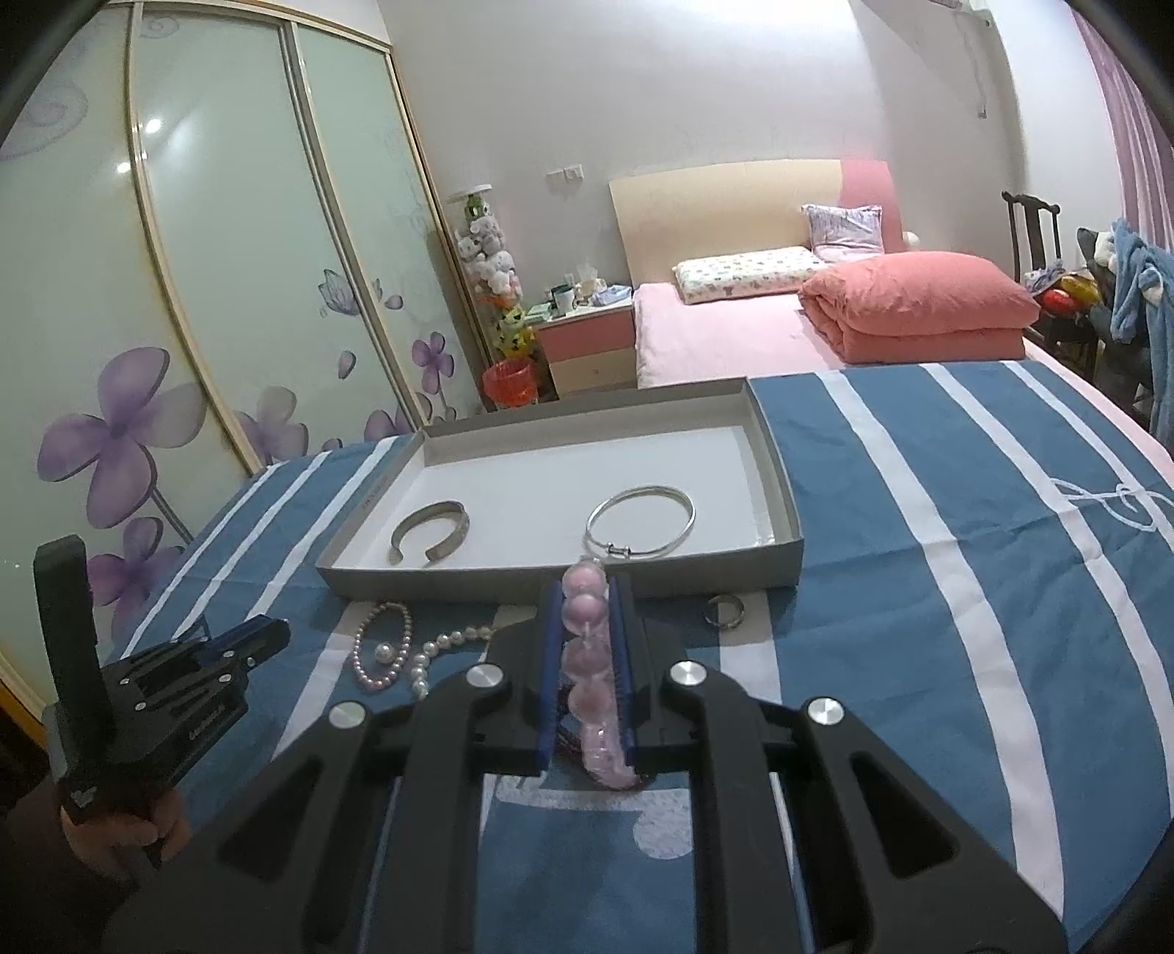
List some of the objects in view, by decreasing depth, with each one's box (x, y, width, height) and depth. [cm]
1. red bucket: [481, 357, 57, 52], 204.8 cm
2. nightstand: [533, 296, 103, 101], 202.5 cm
3. pillow: [801, 204, 83, 59], 165.7 cm
4. pillow: [674, 247, 154, 58], 158.1 cm
5. pillow: [801, 251, 239, 86], 86.5 cm
6. gray white tray: [318, 379, 485, 226], 37.6 cm
7. silver ring: [388, 500, 82, 65], 35.9 cm
8. pearl bracelet: [351, 602, 143, 97], 23.6 cm
9. silver ring: [703, 594, 42, 38], 22.5 cm

